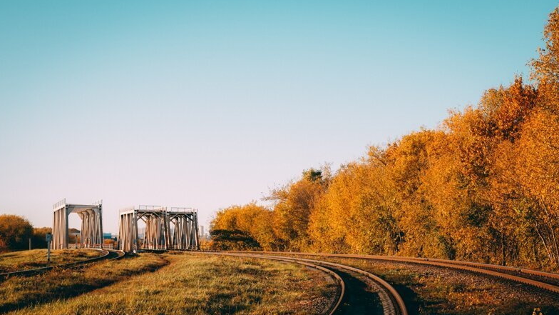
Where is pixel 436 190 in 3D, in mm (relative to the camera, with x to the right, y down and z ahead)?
(11160, 2331, 29748)

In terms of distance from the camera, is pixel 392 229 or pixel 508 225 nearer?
pixel 508 225

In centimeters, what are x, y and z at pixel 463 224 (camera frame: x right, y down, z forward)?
(1177, 428, 2676)

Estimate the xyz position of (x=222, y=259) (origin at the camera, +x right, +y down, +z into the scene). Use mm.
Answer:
(-4760, 8457, 34742)

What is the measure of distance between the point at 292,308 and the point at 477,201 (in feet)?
57.1

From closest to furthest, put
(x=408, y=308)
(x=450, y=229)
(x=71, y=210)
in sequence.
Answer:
(x=408, y=308) < (x=450, y=229) < (x=71, y=210)

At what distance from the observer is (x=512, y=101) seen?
34161 millimetres

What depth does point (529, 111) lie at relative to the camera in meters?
30.3

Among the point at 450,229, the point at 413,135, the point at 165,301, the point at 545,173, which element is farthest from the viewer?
the point at 413,135

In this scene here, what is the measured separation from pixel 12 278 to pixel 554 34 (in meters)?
29.2

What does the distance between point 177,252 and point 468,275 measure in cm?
4104

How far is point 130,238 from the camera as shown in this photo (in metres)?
61.7

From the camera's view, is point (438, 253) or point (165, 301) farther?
point (438, 253)

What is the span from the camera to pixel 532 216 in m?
22.1

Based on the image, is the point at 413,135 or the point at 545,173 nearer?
the point at 545,173

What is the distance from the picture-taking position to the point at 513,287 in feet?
47.7

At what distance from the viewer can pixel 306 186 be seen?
195ft

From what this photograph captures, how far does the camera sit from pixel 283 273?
23791mm

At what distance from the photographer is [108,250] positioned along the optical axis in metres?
60.6

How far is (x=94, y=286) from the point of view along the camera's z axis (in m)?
22.5

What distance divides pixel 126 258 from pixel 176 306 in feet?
94.3

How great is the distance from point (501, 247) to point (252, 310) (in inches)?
746

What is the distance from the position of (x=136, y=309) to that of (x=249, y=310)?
3747 mm
